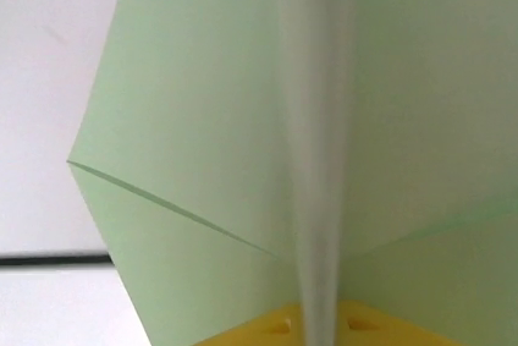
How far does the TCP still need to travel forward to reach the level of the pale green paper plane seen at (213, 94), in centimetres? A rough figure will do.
4 centimetres.
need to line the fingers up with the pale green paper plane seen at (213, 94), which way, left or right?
Left.
